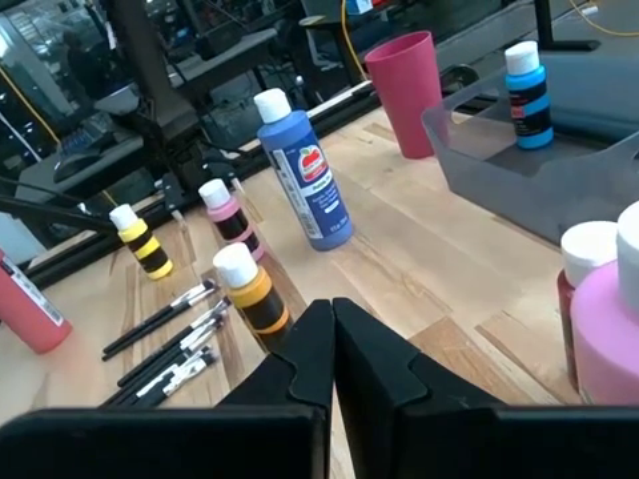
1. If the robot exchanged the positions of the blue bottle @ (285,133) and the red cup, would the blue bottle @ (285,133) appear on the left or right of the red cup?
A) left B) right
B
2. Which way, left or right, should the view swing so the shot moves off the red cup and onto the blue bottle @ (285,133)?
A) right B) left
B
